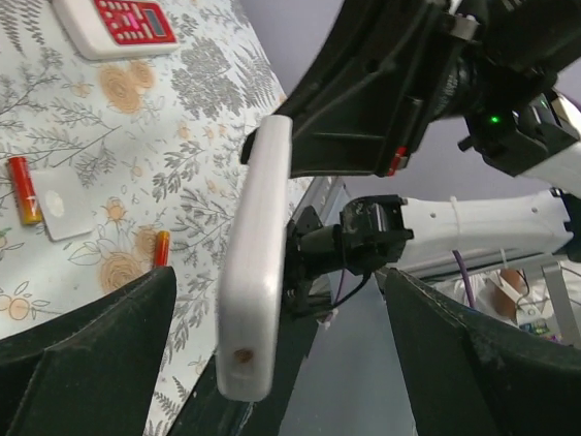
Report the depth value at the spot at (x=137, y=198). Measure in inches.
13.4 in.
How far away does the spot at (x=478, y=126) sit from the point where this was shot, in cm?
31.5 cm.
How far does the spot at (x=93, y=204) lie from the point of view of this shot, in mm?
299 mm.
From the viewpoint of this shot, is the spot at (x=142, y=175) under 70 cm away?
Yes.
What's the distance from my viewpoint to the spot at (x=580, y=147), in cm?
33.8 cm.
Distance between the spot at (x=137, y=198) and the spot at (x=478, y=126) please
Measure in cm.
28.1 cm.
